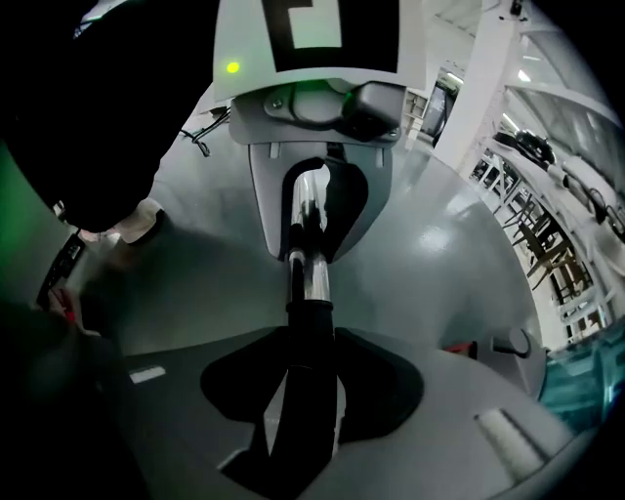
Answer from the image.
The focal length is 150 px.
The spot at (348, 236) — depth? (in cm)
Looks like 12.4 cm.

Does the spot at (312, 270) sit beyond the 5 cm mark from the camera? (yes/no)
yes

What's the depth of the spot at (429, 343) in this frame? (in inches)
I'd say 5.3 in.

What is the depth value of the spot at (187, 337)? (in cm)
Roughly 11.9 cm.

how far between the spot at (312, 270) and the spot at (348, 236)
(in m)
Roughly 0.042 m.

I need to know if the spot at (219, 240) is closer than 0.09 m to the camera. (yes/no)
no

